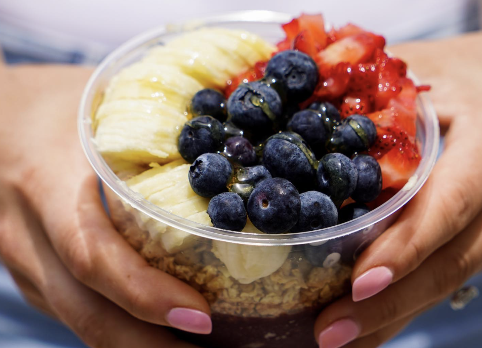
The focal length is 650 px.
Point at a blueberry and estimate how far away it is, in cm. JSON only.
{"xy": [290, 159], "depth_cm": 20.3}
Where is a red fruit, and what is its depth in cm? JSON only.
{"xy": [347, 51], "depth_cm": 23.7}
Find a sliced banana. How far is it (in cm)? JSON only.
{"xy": [250, 260], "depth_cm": 19.7}
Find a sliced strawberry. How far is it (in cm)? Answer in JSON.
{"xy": [394, 156], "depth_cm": 21.7}
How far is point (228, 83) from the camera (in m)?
0.243
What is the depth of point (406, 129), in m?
0.227
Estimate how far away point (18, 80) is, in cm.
31.6
